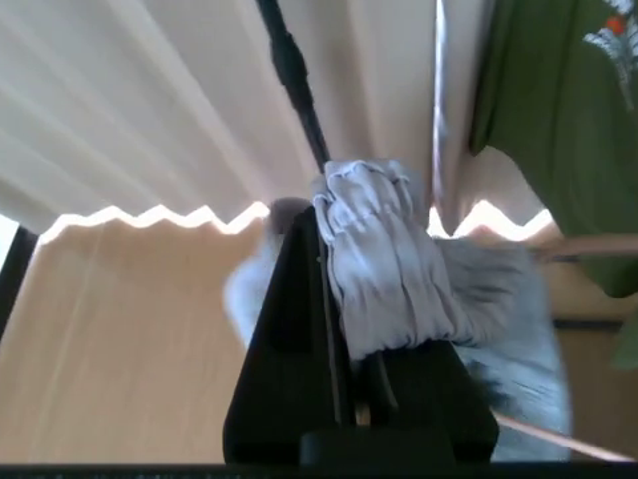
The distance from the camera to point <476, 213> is 1.11 m.
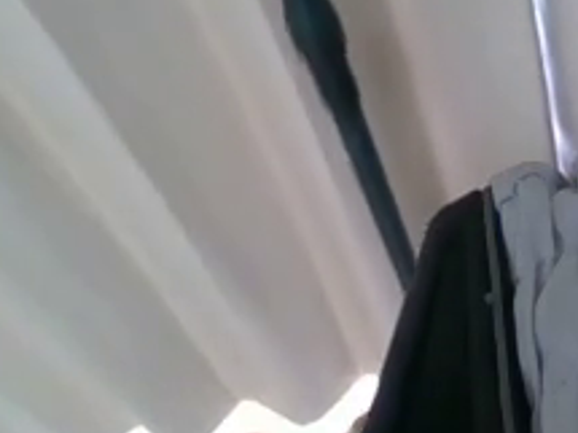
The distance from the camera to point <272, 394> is 1.23 m.
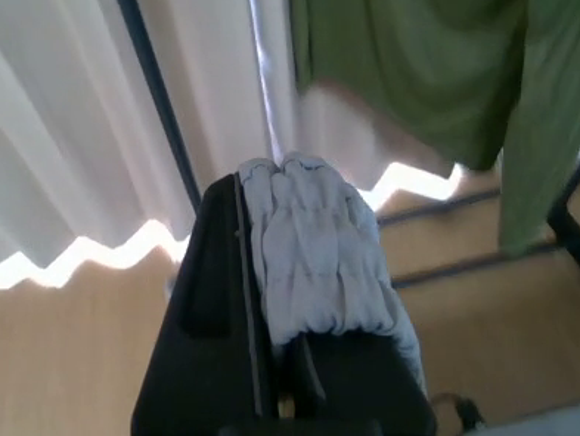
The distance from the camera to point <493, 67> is 0.62 m.
